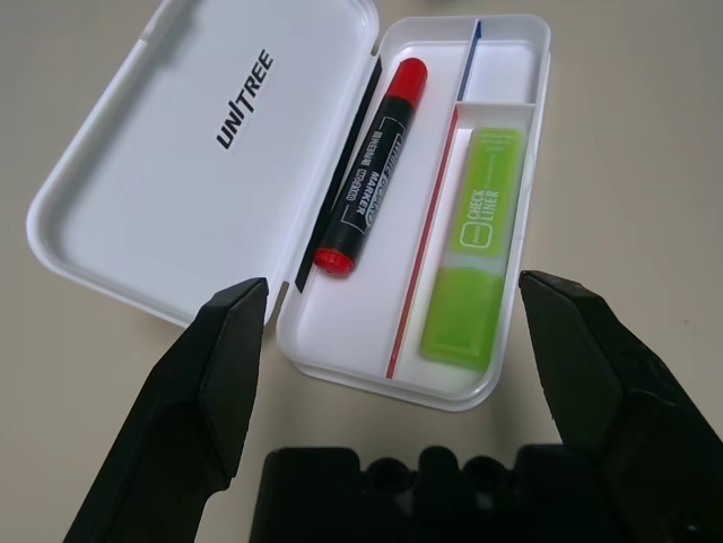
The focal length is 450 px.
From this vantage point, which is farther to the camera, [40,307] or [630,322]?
[40,307]

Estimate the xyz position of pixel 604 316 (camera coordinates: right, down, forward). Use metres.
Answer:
(0.050, 0.009, 0.091)

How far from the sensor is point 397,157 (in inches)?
8.28

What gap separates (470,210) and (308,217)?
69 mm

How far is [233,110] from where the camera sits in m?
0.186

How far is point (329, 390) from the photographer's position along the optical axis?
17.3 centimetres

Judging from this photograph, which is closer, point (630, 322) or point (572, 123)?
point (630, 322)

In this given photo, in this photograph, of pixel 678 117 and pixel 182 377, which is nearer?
pixel 182 377

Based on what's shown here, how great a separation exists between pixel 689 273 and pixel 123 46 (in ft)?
1.187

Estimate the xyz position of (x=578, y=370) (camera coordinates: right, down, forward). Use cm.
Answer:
(4.4, 1.9, 8.9)

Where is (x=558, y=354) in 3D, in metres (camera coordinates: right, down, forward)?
(0.044, 0.018, 0.099)

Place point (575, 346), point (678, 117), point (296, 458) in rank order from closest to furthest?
point (296, 458) < point (575, 346) < point (678, 117)

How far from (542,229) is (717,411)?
0.086m

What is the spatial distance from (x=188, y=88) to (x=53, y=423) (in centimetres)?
15.1

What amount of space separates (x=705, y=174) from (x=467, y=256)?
0.350 feet

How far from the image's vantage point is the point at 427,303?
0.178 m

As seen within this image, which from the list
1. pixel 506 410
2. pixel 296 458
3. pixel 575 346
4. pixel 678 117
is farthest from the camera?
pixel 678 117

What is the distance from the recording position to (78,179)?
0.479ft

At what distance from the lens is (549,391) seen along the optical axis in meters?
0.103

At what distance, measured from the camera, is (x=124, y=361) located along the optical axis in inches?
7.73

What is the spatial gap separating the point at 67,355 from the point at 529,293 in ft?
0.661

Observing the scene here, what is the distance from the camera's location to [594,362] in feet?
0.275

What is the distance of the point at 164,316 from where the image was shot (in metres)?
0.157
